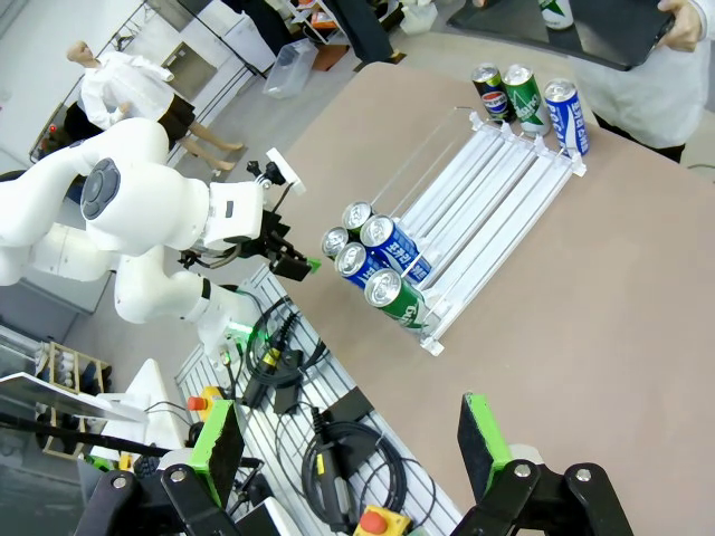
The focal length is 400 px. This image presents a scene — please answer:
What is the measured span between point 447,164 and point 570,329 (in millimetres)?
383

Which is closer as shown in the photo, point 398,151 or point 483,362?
point 483,362

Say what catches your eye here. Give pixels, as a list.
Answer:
- can (555,11)

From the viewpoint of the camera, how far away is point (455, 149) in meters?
0.728

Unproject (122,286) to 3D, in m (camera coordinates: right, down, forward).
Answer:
(-0.508, 0.020, 0.780)

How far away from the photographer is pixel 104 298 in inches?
153.24

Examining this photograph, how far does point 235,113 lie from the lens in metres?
3.758

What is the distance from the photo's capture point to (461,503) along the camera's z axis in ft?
1.542

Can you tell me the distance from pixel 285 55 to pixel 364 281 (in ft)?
11.273

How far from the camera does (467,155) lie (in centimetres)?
69.7

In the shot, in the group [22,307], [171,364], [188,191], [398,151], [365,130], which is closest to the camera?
[188,191]

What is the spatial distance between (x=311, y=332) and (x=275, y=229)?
17.51 inches

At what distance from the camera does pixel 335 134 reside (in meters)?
0.970

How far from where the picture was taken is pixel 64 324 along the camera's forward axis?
13.268ft

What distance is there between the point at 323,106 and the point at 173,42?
221.0 centimetres

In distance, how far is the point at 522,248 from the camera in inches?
22.59

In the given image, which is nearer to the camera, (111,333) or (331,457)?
(331,457)

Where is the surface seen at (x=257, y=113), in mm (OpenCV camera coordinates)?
(-903, -1476, 3400)
